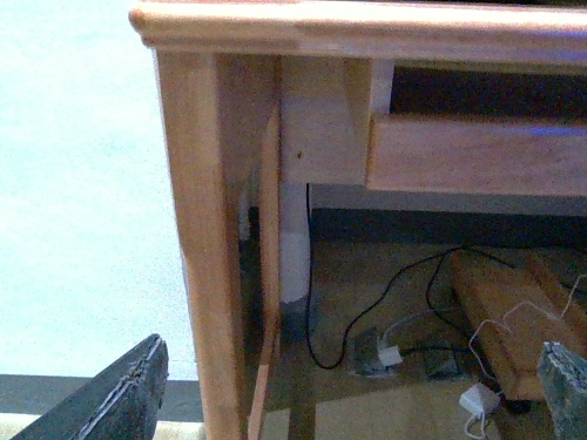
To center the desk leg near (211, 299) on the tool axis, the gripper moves 3.6 inches left and 6.2 inches down.
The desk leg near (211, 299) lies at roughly 15.4 inches from the camera.
